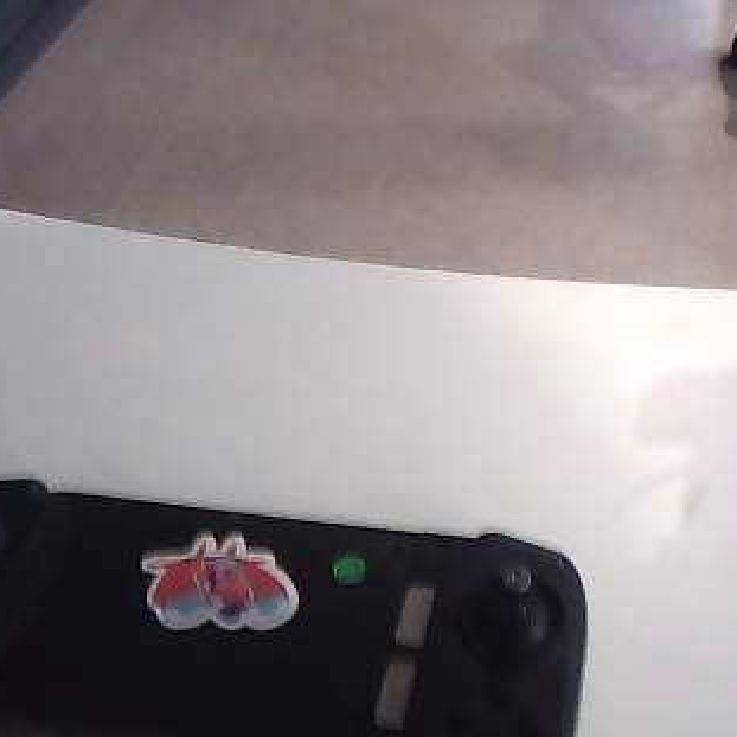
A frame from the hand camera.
**Question:** What size is the pinkish sticker along its longest edge?
A) 11 centimetres B) 7 centimetres C) 4 centimetres
**Answer:** C

**Question:** Let me check the distance from the pinkish sticker at (228, 584) to the green light at (349, 567).
A) 7 centimetres B) 4 centimetres C) 2 centimetres D) 1 centimetre
**Answer:** B

